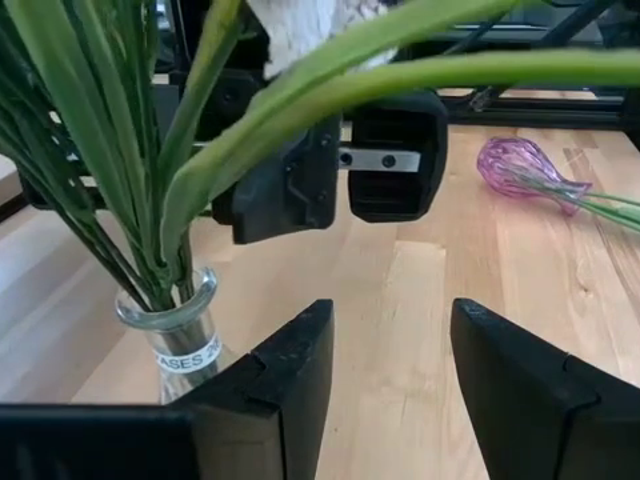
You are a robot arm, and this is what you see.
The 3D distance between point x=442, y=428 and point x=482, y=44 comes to 819 millimeters.
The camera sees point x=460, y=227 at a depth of 420 millimeters.
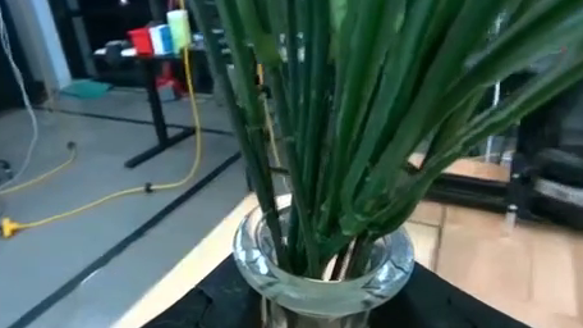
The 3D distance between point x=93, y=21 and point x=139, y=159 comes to 2293 millimeters.
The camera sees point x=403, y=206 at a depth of 70 millimeters.
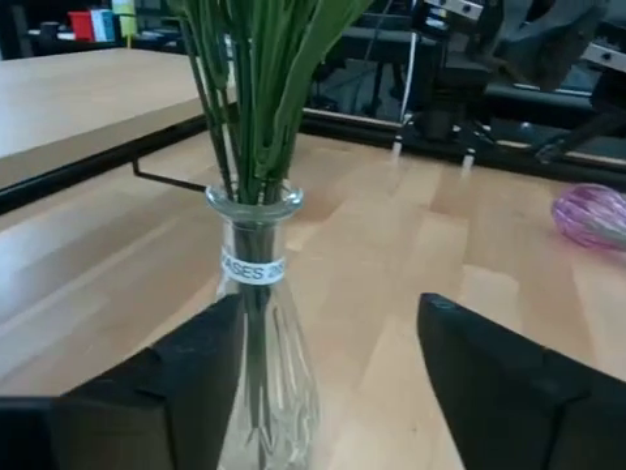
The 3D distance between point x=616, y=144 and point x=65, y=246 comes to 812 millimeters.
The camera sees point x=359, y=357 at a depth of 283 millimeters.
